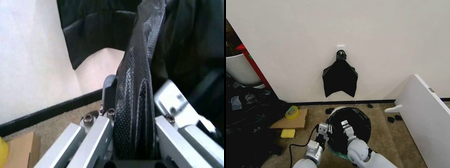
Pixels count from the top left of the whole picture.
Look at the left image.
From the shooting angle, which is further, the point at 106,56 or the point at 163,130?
the point at 106,56

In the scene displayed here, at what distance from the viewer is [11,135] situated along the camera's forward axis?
0.500m

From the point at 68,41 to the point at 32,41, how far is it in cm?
13.6

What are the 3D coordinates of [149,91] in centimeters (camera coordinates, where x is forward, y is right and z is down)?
(8.0, 2.7, 0.4)

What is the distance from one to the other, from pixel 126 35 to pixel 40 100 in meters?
0.418

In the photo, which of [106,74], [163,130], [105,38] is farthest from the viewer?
[106,74]

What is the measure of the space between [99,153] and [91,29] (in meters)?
0.391

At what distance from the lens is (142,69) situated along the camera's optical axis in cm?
8.2

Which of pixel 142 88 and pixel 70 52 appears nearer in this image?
pixel 142 88

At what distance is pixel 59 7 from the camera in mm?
305

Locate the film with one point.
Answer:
(137, 101)

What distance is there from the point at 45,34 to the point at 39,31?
0.063 feet

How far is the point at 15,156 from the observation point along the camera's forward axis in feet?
1.273

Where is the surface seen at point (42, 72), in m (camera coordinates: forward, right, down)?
(0.438, -0.270, -0.037)

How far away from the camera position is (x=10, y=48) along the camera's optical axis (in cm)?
36.7

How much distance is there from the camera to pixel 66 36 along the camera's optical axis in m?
0.346

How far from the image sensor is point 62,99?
0.532 meters

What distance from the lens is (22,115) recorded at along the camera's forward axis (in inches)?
19.41
